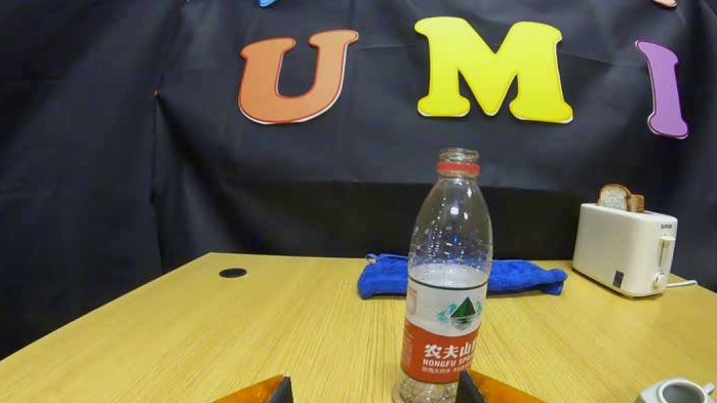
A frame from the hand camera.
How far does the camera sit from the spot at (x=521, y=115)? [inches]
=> 25.8 inches.
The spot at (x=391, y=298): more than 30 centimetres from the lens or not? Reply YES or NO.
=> YES.
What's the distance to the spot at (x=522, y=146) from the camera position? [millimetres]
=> 661 millimetres.
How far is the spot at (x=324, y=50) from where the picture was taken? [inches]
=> 29.7 inches.
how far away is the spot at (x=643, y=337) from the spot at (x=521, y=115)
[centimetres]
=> 57.1 centimetres.
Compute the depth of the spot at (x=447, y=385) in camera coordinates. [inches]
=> 7.7 inches.
